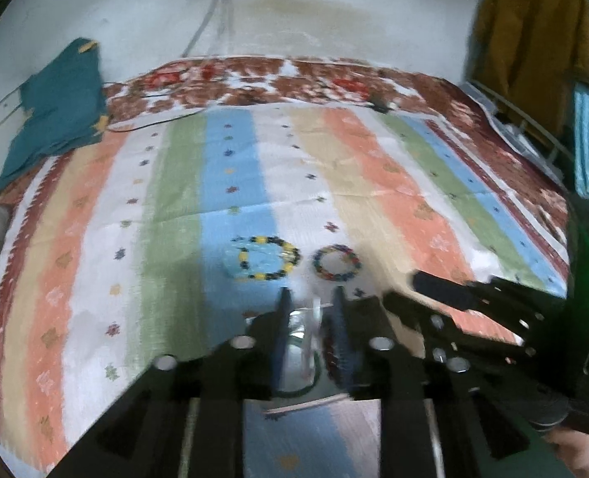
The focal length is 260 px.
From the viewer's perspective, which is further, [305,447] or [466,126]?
[466,126]

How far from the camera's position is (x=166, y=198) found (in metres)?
0.40

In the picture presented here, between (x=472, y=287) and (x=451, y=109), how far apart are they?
1.06 meters

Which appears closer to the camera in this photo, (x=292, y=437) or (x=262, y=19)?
(x=292, y=437)

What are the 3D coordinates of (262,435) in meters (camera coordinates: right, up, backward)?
(-0.037, -0.201, -0.202)

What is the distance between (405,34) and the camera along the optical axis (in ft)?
2.50

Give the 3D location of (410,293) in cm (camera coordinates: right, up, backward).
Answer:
(16.2, -7.9, -32.8)

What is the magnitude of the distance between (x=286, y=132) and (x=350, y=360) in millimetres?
580

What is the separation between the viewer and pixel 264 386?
0.06m

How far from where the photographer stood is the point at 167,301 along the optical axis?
0.29 m

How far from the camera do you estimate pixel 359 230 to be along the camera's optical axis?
1.292 ft

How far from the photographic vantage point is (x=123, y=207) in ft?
1.23

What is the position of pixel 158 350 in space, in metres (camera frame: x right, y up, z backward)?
(-0.160, -0.129, -0.245)

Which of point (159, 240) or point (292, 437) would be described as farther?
point (159, 240)

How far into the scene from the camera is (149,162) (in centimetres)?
45.9

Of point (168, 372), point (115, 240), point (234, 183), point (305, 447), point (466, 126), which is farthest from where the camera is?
point (466, 126)

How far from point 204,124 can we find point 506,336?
30.72 inches

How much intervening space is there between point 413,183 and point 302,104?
41.7cm

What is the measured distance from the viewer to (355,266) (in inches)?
13.84

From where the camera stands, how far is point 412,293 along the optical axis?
1.081 ft

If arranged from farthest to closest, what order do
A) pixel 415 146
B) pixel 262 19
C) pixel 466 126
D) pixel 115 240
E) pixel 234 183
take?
pixel 466 126, pixel 262 19, pixel 415 146, pixel 234 183, pixel 115 240

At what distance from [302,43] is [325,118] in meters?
0.45

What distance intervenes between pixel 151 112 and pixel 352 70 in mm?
762
